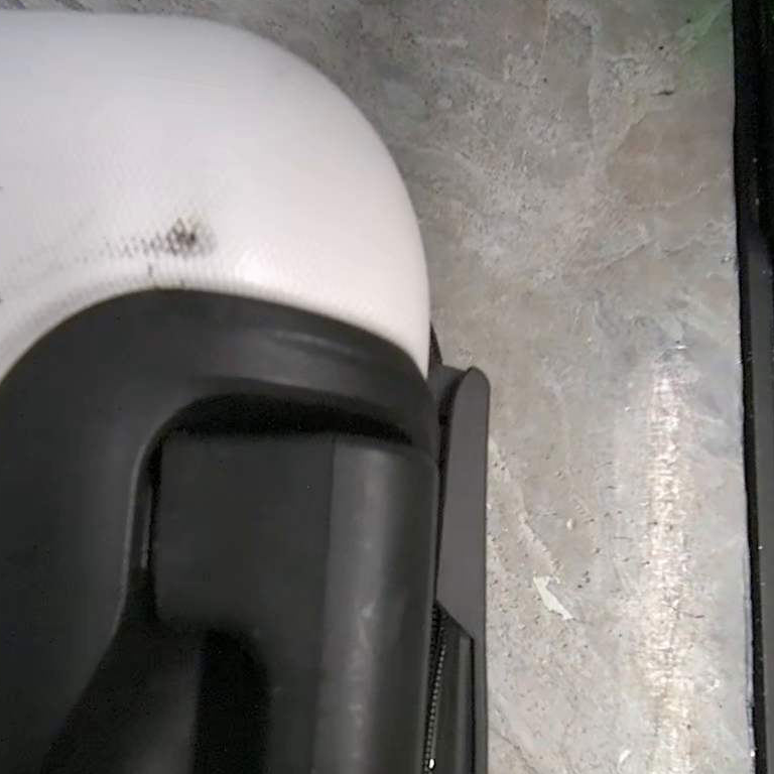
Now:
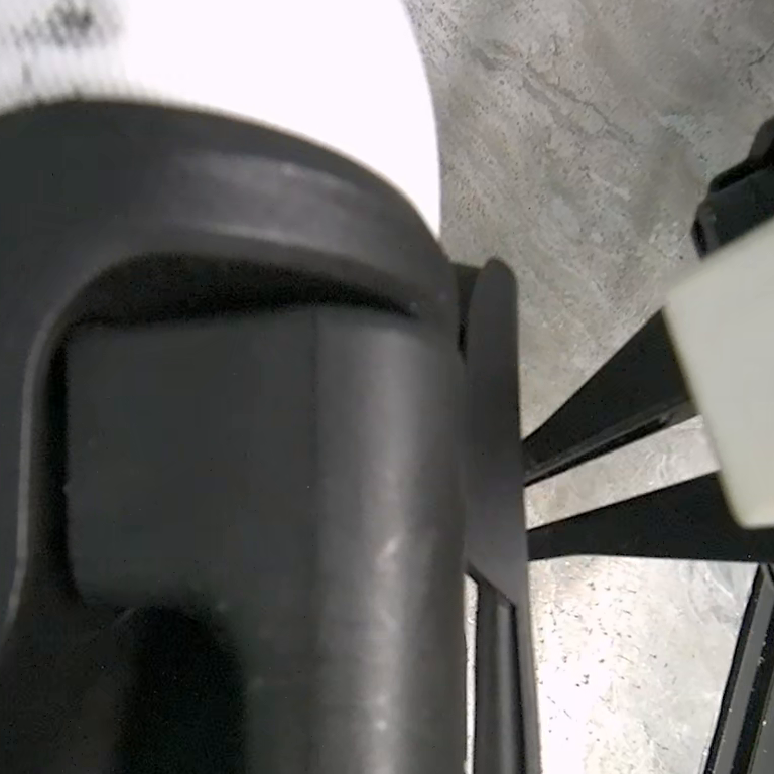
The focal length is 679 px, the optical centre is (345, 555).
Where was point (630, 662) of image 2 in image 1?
[629, 540]
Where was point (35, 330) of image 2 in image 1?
moved
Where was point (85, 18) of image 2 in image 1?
moved
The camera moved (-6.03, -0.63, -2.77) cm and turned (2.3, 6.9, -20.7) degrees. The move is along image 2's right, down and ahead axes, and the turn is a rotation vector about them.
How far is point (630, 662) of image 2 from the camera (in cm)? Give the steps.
Match in image 1: (629, 540)
Lens distortion: small
Corrected for the turn = (629, 540) rotated by (-2.3, -6.9, 20.7) degrees = (522, 650)
Disparity in x = 522 - 630 = -108 px
Pixels from centre = 522 - 345 = 177 px
Depth = (focal length × move right - pixels from centre × move ahead) / disparity = (679 × (-6.03) - 177 × (-2.77)) / (-108) = (-4094.37 - (-490.29)) / (-108) = -3604.08 / (-108) = 33.4 cm
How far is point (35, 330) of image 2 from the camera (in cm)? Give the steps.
Match in image 1: it moved, so can't triangulate
Depth ≈ 5.6 cm
